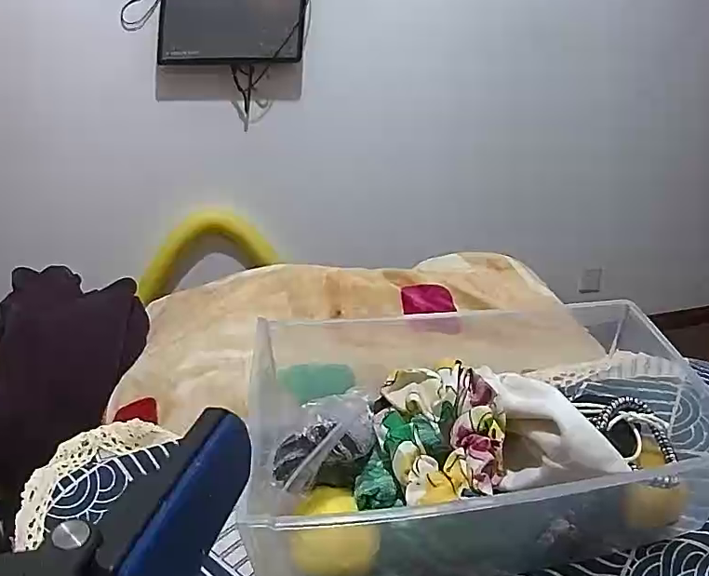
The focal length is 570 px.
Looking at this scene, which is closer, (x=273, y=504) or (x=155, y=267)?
(x=273, y=504)

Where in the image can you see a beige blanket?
(320,311)

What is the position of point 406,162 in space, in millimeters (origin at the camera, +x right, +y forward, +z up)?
(147, 1661, 370)

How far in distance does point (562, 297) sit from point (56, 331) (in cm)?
166.7

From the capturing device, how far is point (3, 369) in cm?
69.4

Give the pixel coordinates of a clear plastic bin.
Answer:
(488,544)

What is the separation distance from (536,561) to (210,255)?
58.37 inches

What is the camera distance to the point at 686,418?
0.976 ft

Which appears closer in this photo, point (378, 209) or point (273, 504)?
point (273, 504)

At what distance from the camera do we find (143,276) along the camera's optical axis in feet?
5.32

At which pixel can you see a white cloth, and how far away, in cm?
(551, 422), 24.6 cm

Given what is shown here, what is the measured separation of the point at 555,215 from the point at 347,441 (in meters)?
1.71

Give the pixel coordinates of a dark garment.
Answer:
(49, 357)

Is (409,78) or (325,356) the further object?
(409,78)

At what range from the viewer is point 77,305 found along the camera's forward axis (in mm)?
844

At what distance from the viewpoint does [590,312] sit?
0.37 meters

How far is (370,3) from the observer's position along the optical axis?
1475 millimetres

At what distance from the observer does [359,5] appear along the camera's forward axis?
1.47 meters

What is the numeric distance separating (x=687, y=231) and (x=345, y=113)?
140.6 centimetres

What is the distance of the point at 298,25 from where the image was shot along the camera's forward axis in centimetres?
140.0

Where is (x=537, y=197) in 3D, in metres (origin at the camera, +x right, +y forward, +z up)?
(0.592, 1.783, 0.295)
